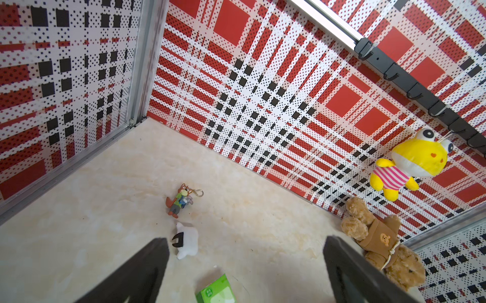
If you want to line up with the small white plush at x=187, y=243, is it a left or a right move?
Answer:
left
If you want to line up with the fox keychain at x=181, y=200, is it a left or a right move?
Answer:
left
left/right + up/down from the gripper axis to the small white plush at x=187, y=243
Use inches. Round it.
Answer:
left: 4 inches and down: 8 inches
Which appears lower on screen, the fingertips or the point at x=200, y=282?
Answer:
the point at x=200, y=282
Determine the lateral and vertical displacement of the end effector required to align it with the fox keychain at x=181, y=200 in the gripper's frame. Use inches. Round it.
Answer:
left: 6 inches and down: 7 inches
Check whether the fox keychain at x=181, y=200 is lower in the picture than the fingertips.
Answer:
no
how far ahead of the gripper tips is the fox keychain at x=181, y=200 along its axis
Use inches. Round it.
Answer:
9 inches
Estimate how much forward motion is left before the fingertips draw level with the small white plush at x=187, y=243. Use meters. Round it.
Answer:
0.15 meters
